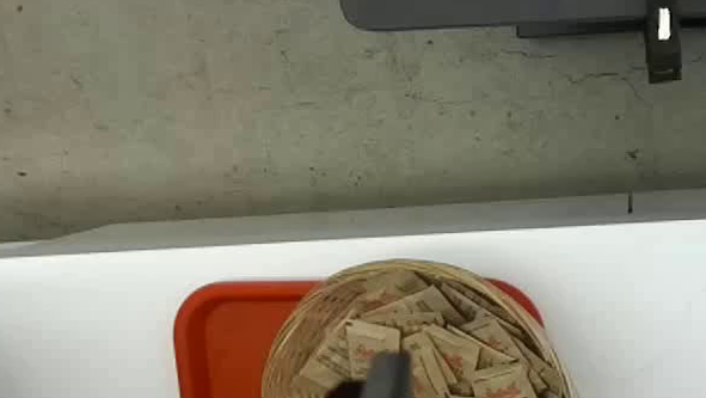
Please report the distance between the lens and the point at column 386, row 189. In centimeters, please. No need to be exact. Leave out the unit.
168
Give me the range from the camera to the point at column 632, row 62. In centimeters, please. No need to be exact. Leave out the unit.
150
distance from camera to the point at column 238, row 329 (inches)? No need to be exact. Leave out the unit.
27
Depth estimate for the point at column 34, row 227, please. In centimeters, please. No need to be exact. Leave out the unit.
197
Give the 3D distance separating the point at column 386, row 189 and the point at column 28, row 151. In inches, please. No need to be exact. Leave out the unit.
30
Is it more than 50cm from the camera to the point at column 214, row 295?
Yes
